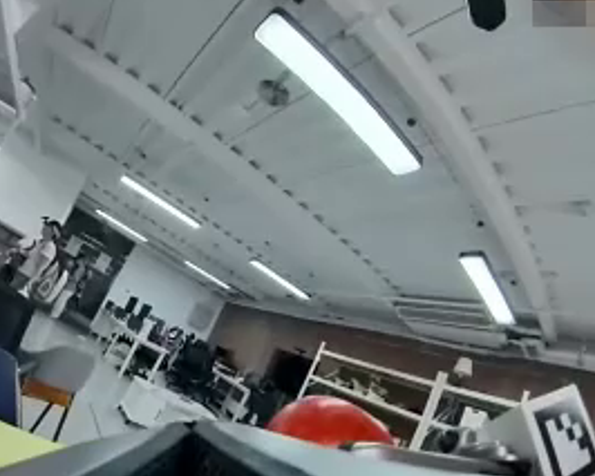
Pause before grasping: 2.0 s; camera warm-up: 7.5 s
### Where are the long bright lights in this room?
They are up by the ceiling, above the desks and shelves.

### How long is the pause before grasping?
The pause before grasping is 2.0 s.

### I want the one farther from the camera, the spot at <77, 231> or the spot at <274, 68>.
the spot at <77, 231>

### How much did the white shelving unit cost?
I can't tell what the shelving cost from a photo.

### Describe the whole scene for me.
This is a tilted view of a large indoor workspace with desks, chairs and shelves in the background. A shiny, rounded red object shows at the bottom, near a dark edge close to the camera. A black-and-white square pattern is visible at the lower right.

